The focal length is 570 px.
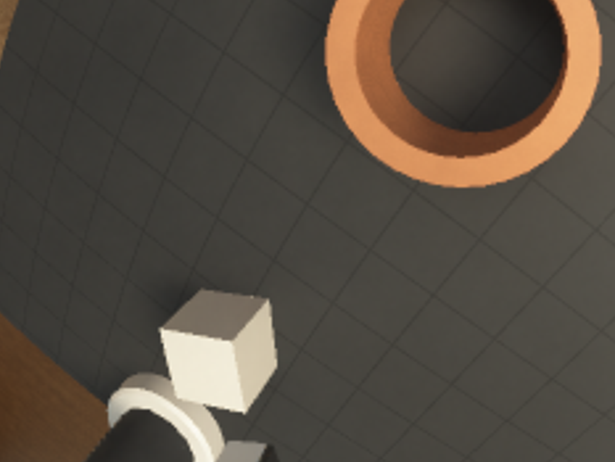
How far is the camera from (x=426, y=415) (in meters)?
0.309

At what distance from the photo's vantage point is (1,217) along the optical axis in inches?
15.23

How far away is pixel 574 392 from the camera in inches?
10.56

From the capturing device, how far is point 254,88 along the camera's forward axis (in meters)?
0.277

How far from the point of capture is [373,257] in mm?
284

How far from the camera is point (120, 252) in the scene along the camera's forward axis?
34.9 centimetres

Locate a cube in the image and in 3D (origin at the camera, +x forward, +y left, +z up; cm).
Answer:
[220, 349], at (28.5, 4.5, -5.8)

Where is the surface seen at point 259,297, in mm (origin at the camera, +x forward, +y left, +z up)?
(320, 27, -36)

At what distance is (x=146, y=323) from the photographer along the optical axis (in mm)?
363

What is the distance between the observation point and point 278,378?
338mm
